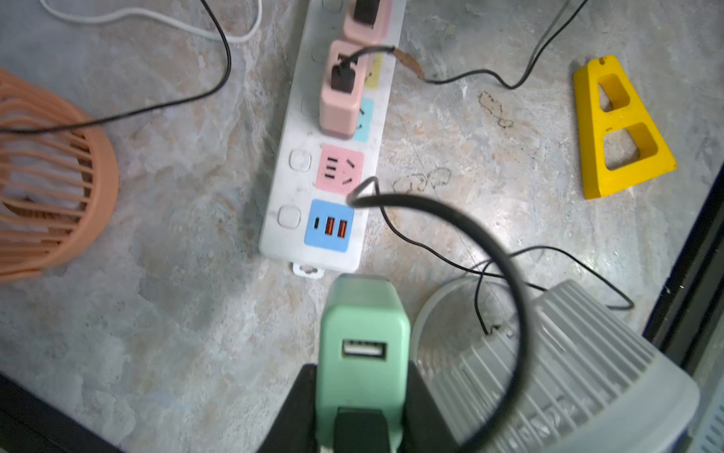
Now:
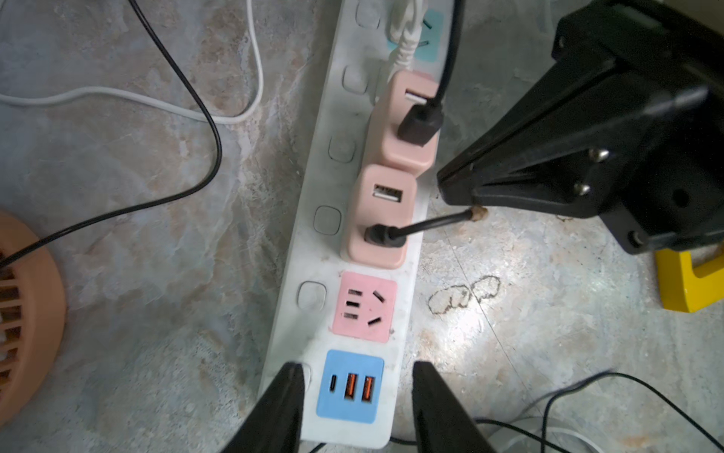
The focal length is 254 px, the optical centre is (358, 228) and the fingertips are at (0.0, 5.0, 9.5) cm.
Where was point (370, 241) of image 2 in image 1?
[335, 88]
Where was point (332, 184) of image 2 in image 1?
[315, 80]
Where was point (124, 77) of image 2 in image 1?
[154, 5]
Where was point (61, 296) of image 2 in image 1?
[116, 167]
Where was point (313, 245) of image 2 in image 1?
[300, 123]
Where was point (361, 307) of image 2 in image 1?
[337, 170]
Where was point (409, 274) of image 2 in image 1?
[373, 148]
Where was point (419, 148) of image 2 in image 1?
[370, 29]
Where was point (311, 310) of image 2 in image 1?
[300, 170]
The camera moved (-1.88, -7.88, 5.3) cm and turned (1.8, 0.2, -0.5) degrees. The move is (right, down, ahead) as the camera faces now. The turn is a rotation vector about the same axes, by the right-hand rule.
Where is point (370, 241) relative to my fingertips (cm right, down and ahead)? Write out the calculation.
Match in image 1: (335, 88)
Lens distortion: small, but non-square pixels can throw off triangulation
Depth ≈ 10.1 cm
Right of the camera = (x - centre x) * depth / focal length = (370 - 358) * 10.1 / 254 = 0.5 cm
Down from the camera = (y - centre y) * depth / focal length = (241 - 228) * 10.1 / 254 = 0.5 cm
Offset = (right, down, depth) - fingertips = (0.5, 0.5, 10.1) - (0.0, 5.0, 9.5) = (0.5, -4.5, 0.6) cm
Would closing now pinch that exact spot? no
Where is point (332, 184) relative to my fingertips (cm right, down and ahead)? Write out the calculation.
Match in image 1: (315, 80)
Lens distortion: small, but non-square pixels can throw off triangulation
Depth ≈ 14.9 cm
Right of the camera ≈ -1.5 cm
Down from the camera ≈ -2.4 cm
Offset = (right, down, depth) - fingertips = (-1.5, -2.4, 14.9) - (0.0, 5.0, 9.5) = (-1.5, -7.4, 5.4) cm
Would closing now pinch that exact spot? no
